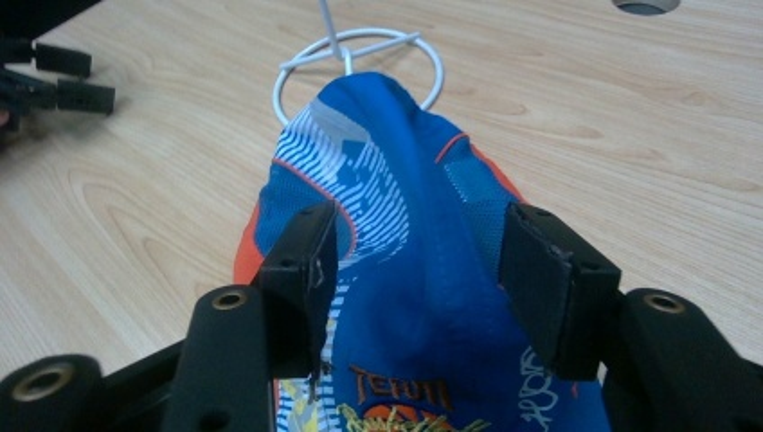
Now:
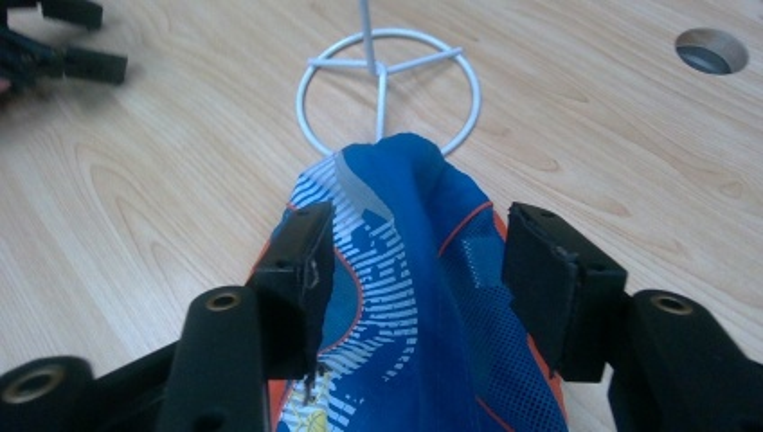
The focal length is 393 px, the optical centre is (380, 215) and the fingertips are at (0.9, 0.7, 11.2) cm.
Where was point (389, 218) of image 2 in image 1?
[366, 138]
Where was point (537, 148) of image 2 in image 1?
[502, 98]
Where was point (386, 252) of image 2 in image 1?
[372, 178]
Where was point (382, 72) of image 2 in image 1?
[347, 55]
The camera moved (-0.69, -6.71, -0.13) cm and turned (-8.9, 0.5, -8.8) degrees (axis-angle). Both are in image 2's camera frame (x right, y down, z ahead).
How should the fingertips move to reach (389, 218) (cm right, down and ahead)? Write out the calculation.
In image 1: (366, 138)
Lens distortion: small
With the camera's turn undone = (366, 138) rotated by (8.9, -0.5, 8.8) degrees = (379, 71)
Parallax in y = 71 − 218 = -147 px
Pixels from centre = 71 − 215 = -144 px
Depth = (focal length × move down − pixels from centre × move ahead) / parallax = (393 × (-6.71) − (-144) × (-0.13)) / (-147) = (-2637.03 − 18.72) / (-147) = -2655.75 / (-147) = 18.1 cm
Right of the camera = (x − centre x) × depth / focal length = (389 − 380) × 18.1 / 393 = 0.4 cm
Down from the camera = (y − centre y) × depth / focal length = (218 − 215) × 18.1 / 393 = 0.1 cm
From the fingertips = (right, down, depth) − fingertips = (0.4, 0.1, 18.1) − (0.9, 0.7, 11.2) = (-0.5, -0.6, 6.9) cm
Would closing now pinch that exact spot? no
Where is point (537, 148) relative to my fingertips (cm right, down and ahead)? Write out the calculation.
In image 1: (502, 98)
Lens distortion: small
With the camera's turn undone = (502, 98) rotated by (8.9, -0.5, 8.8) degrees = (527, 50)
Parallax in y = 50 − 148 = -98 px
Pixels from centre = 50 − 215 = -165 px
Depth = (focal length × move down − pixels from centre × move ahead) / parallax = (393 × (-6.71) − (-165) × (-0.13)) / (-98) = (-2637.03 − 21.45) / (-98) = -2658.48 / (-98) = 27.1 cm
Right of the camera = (x − centre x) × depth / focal length = (537 − 380) × 27.1 / 393 = 10.8 cm
Down from the camera = (y − centre y) × depth / focal length = (148 − 215) × 27.1 / 393 = -4.6 cm
From the fingertips = (right, down, depth) − fingertips = (10.8, -4.6, 27.1) − (0.9, 0.7, 11.2) = (9.9, -5.3, 15.9) cm
Would closing now pinch that exact spot? no
